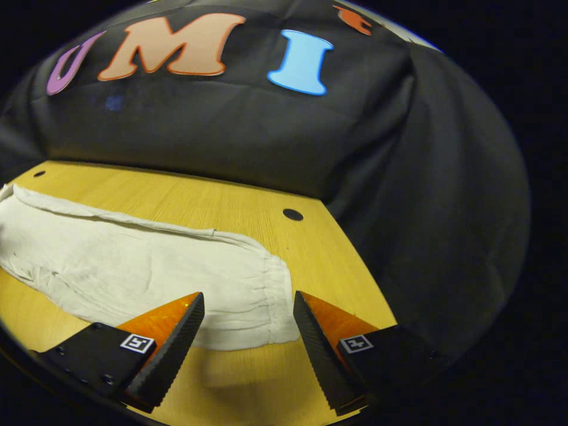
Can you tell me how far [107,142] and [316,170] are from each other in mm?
640

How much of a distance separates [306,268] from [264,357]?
194 mm

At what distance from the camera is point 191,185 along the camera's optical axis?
0.44 m

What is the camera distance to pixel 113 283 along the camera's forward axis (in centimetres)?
13.5

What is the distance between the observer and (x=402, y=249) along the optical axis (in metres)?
0.53

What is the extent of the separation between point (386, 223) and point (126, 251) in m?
0.74

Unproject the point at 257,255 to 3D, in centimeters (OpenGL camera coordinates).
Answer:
(-4.1, -7.7, -28.9)

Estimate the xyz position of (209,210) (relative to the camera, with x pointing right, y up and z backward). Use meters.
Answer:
(-0.154, 0.005, -0.369)

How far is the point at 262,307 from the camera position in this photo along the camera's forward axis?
204 millimetres

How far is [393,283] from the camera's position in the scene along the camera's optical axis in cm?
51.0

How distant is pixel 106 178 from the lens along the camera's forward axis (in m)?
0.31

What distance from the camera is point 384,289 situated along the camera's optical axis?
0.53 m

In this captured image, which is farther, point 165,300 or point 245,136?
point 245,136

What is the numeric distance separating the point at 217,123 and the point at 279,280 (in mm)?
421

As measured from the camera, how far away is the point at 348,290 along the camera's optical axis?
0.29 meters

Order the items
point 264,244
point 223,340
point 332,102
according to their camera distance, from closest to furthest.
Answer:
point 223,340, point 264,244, point 332,102

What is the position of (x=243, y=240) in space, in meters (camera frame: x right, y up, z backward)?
(-0.065, -0.051, -0.301)

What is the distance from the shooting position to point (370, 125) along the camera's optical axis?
0.51m

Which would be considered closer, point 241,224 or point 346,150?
point 241,224

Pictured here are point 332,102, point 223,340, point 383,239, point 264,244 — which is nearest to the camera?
point 223,340

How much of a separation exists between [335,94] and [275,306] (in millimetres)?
575

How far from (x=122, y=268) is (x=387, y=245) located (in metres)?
0.71

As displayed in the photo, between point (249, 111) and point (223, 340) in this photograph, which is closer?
point (223, 340)
